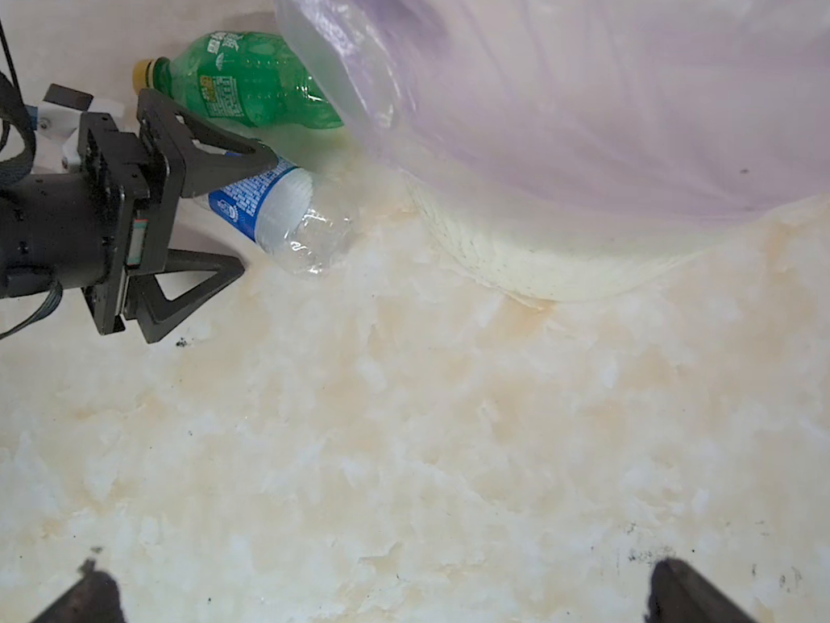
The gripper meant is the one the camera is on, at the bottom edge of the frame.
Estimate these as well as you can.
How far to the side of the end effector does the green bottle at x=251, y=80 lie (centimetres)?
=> 8.4cm left.
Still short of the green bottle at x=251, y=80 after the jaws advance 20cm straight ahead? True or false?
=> True.
